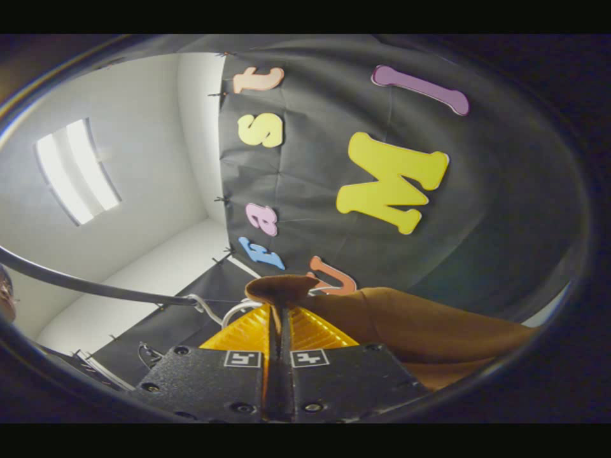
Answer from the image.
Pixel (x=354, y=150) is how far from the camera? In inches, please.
19.2 inches

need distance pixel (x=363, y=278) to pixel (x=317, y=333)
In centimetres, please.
74.0 centimetres

